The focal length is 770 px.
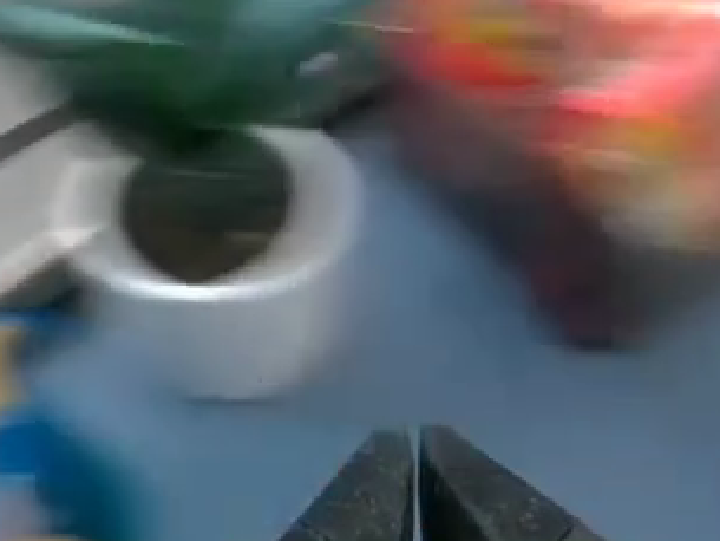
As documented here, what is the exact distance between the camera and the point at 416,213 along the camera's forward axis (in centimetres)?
38.2

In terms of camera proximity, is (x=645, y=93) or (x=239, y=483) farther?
(x=239, y=483)

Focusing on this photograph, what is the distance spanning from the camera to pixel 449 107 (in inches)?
13.41

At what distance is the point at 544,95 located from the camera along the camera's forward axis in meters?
0.31

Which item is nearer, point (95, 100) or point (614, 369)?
point (95, 100)

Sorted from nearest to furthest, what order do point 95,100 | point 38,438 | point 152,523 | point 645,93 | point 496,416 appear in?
1. point 95,100
2. point 38,438
3. point 645,93
4. point 152,523
5. point 496,416

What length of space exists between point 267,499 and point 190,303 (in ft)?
0.28

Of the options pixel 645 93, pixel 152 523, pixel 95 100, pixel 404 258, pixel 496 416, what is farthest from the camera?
pixel 404 258

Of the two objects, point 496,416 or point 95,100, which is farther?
point 496,416

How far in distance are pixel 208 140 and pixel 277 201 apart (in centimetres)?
6.7

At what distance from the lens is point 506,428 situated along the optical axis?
12.25 inches

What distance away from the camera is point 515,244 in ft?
1.14

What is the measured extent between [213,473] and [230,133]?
138mm

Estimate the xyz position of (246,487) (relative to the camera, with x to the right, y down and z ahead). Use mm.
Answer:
(-44, 85, 293)

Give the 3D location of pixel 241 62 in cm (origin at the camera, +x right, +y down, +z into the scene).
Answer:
(-3.4, -5.9, 22.2)

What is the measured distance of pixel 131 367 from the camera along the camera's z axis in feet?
1.06

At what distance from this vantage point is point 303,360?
314 mm

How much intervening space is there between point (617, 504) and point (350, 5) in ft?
0.68

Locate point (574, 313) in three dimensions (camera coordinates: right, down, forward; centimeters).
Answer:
(9.3, 1.9, 33.2)

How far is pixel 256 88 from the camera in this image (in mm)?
223

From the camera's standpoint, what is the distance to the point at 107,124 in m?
0.22

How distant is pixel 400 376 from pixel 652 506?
112 millimetres

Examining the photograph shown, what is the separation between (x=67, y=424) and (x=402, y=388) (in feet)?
0.46
